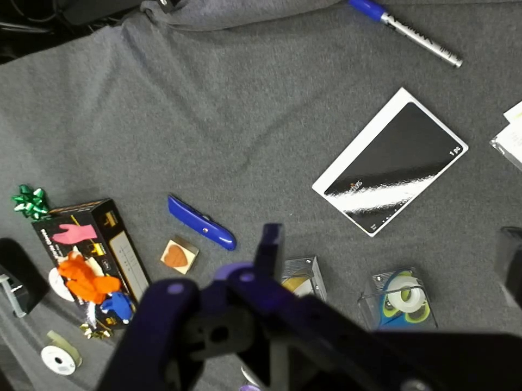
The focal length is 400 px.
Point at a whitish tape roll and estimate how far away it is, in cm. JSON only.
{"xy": [60, 356], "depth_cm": 89.8}
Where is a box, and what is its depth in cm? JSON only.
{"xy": [84, 228], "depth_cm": 69.3}
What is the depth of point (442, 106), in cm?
53.6
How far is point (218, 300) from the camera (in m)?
0.11
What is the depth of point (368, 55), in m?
0.53
